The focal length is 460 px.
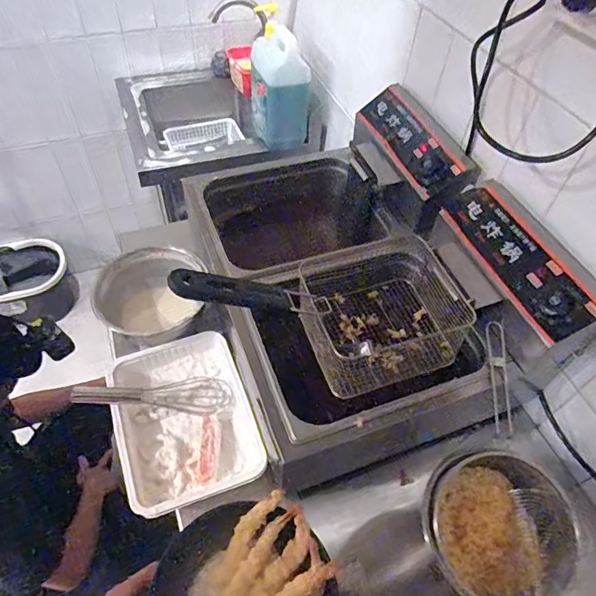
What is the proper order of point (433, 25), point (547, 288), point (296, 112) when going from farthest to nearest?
point (296, 112), point (433, 25), point (547, 288)

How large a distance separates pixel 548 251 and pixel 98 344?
1.728 m

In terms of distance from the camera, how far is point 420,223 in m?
0.754

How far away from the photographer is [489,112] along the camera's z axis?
71.2 cm

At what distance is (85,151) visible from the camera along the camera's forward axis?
1.879 m

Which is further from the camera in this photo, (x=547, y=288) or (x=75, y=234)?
(x=75, y=234)

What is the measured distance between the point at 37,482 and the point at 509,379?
95.9 cm

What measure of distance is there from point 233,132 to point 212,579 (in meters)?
1.531

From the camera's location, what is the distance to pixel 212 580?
0.477 meters

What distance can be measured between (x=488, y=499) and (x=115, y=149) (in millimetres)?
1802

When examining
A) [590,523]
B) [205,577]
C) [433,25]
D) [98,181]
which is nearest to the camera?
[205,577]

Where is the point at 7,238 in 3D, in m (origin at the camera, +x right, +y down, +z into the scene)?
(-1.262, -0.258, 2.002)

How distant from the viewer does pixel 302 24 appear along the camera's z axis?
1375 mm

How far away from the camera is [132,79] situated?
1551 mm

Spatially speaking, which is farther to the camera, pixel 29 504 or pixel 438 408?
pixel 29 504

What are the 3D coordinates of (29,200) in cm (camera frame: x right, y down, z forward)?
(-115.8, -42.0, 198.3)

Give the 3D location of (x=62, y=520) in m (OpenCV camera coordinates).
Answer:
(-0.512, 0.485, 1.002)

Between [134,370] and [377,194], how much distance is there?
1.721 ft

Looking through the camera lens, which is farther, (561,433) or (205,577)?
(561,433)

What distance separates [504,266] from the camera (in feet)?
2.169

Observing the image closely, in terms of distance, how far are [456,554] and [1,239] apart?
6.990ft

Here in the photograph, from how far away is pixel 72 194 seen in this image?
78.88 inches

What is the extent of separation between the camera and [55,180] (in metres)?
1.968
